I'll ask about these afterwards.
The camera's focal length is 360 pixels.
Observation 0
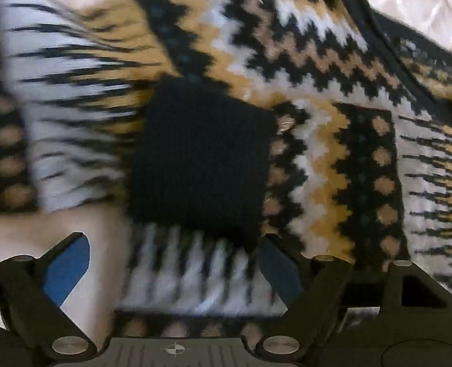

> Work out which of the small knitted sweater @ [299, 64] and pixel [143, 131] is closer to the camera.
pixel [143, 131]
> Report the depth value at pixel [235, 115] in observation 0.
16.0 cm
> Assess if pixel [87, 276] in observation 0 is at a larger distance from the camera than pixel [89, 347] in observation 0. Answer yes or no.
yes
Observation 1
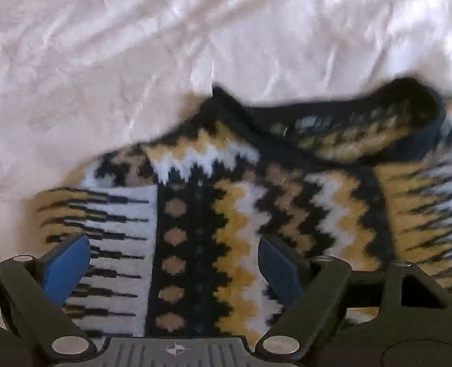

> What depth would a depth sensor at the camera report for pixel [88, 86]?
27.8 cm
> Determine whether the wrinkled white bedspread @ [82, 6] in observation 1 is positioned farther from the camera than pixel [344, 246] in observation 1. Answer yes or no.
yes
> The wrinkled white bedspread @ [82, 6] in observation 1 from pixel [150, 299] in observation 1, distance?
35.6 cm
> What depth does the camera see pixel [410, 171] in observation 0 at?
18.4 cm
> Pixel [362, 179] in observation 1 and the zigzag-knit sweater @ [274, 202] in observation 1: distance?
6.0 cm
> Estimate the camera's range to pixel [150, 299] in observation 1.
17.8 cm
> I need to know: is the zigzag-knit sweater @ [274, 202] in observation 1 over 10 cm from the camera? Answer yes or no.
yes
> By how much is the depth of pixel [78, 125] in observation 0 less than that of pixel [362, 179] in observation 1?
7.4 cm
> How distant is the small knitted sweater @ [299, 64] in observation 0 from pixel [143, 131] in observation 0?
9.7 cm
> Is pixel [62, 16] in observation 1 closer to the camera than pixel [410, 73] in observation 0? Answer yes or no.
no
